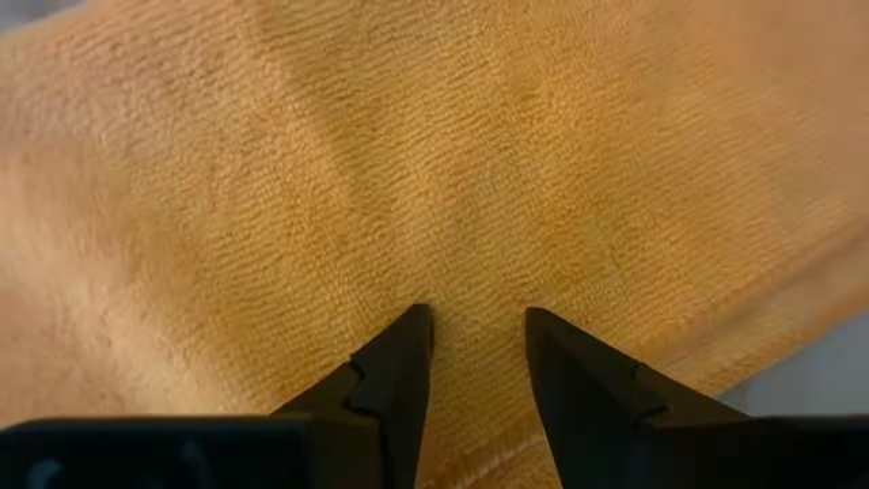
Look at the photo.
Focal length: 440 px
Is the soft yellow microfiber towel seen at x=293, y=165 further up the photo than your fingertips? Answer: yes
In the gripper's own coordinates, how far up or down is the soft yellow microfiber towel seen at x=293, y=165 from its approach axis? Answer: up by 1.5 inches
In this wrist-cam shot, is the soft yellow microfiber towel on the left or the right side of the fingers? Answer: left
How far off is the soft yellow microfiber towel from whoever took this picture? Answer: 4.2 inches
